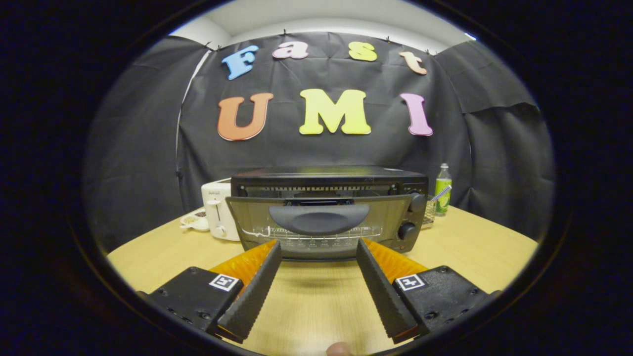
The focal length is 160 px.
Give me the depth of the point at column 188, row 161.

~68.2 cm.

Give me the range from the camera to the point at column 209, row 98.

~66.8 cm.

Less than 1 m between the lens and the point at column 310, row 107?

Yep.

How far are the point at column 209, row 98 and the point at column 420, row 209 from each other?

~114.9 cm.

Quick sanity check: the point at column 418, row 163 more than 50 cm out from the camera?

Yep.

